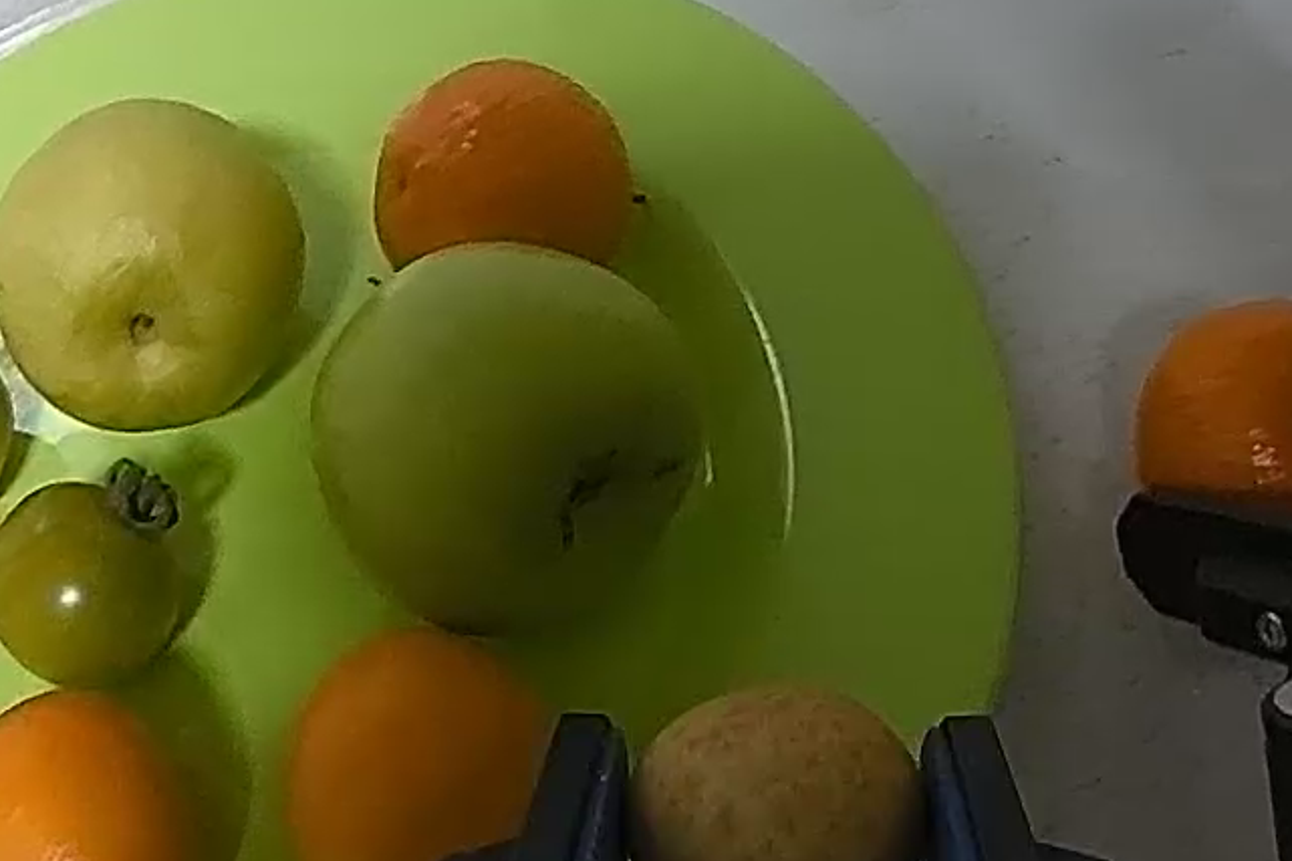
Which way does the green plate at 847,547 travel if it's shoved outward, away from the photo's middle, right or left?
right
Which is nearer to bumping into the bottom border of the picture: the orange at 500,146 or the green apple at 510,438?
the green apple
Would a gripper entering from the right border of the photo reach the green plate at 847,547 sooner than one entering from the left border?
yes
